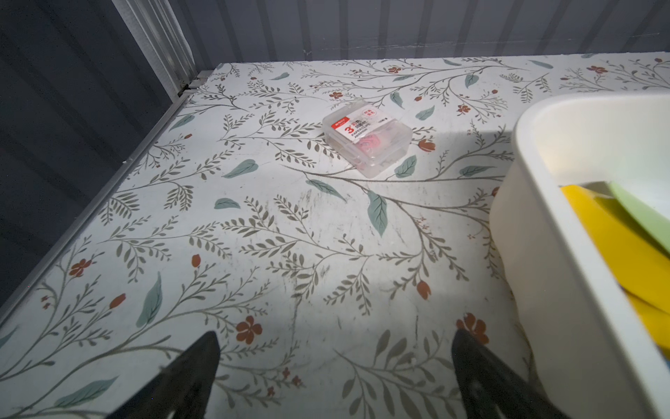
With point (82, 360) as zero, what's the depth of point (88, 256)?
Answer: 40 millimetres
Please give distance of point (330, 96) from point (266, 76).
Answer: 104 millimetres
Which is nearer to the camera, would you say: point (330, 96) or point (453, 184)?
Answer: point (453, 184)
Of point (266, 76) and point (160, 223), which sits deeper in the scene?
Answer: point (266, 76)
What's the range from the camera to point (273, 191)?
Answer: 198 millimetres
Give the 3D distance separating point (160, 223) and point (453, 184).
Answer: 236 millimetres
